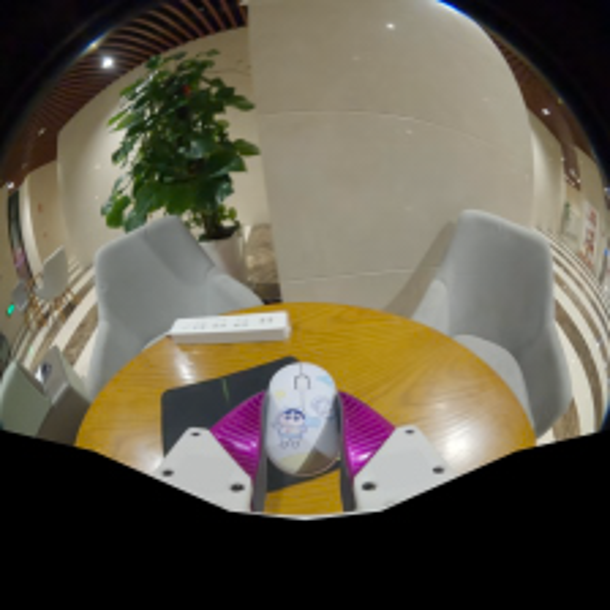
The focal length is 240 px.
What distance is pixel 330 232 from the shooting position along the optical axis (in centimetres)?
80.7

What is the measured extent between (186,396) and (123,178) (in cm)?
145.8

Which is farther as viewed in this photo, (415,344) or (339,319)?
(339,319)

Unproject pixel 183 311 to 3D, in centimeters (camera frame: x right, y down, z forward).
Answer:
(-53.4, 3.3, 95.5)

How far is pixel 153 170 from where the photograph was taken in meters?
0.958

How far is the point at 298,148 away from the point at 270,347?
597mm

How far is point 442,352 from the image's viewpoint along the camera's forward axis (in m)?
0.357

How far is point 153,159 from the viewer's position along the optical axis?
89.5 cm

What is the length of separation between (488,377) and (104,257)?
1287 millimetres

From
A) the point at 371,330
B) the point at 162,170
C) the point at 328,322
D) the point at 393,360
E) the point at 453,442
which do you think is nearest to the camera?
the point at 453,442

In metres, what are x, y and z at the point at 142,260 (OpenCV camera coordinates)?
(-0.694, -0.189, 0.833)

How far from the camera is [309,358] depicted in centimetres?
38.4

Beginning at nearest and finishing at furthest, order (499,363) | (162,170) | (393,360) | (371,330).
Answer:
1. (393,360)
2. (371,330)
3. (499,363)
4. (162,170)

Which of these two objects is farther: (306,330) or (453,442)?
(306,330)

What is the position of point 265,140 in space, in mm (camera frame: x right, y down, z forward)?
(-122, -503, 597)

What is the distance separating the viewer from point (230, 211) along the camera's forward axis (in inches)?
63.16

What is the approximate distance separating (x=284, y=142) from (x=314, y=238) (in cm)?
34.8

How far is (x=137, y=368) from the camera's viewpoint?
374 mm

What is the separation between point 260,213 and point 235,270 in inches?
75.53

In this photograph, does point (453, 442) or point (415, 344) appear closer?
point (453, 442)

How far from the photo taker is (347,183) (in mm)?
705

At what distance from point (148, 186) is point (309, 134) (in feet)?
2.853

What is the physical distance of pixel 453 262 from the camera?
2.399 ft
